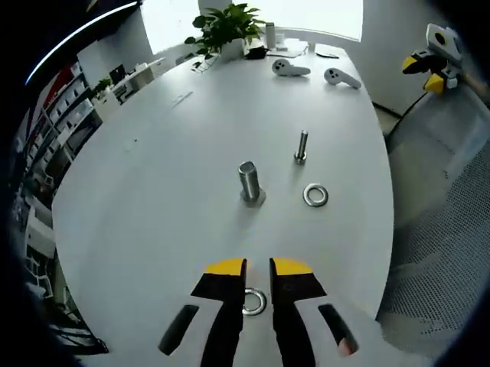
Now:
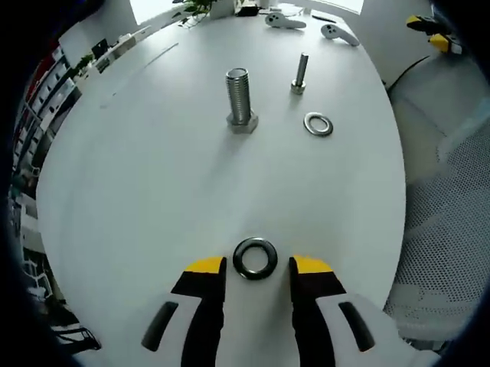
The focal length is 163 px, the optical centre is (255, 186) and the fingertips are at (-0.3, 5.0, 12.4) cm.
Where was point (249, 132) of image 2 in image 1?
[258, 206]
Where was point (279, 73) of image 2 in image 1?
[284, 134]
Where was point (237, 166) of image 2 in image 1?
[247, 237]
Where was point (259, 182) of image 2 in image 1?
[264, 249]
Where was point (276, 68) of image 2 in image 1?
[282, 127]
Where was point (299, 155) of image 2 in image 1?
[297, 226]
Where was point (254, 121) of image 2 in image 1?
[262, 197]
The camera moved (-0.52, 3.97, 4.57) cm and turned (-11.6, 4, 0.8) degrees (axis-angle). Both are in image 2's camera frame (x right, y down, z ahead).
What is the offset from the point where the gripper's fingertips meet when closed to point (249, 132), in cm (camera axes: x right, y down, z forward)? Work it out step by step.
Match in image 1: (258, 206)
Lens distortion: small
Corrected for the turn = (258, 206) rotated by (11.6, -4, -0.8) degrees = (247, 173)
Shift in y = 173 - 132 = 41 px
Pixels from centre = 173 - 186 = -13 px
Depth = (focal length * move down - pixels from centre * move ahead) / shift = (163 * 3.97 - (-13) * 4.57) / 41 = (647.11 - (-59.41)) / 41 = 706.52 / 41 = 17.2 cm
Right of the camera: about -0.7 cm
Down from the camera: about -5.9 cm
From the fingertips = (right, down, depth) - fingertips = (-0.7, -5.9, 17.2) - (-0.3, 5.0, 12.4) = (-0.4, -10.9, 4.8) cm
Between the fingers? no
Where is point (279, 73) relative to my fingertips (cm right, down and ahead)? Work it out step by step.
Match in image 1: (284, 134)
Lens distortion: too large to triangulate
Depth by eye: about 20.7 cm
Right of the camera: about 3.7 cm
Down from the camera: about -17.6 cm
From the fingertips = (right, down, depth) - fingertips = (3.7, -17.6, 20.7) - (-0.3, 5.0, 12.4) = (4.0, -22.6, 8.3) cm
Between the fingers? no
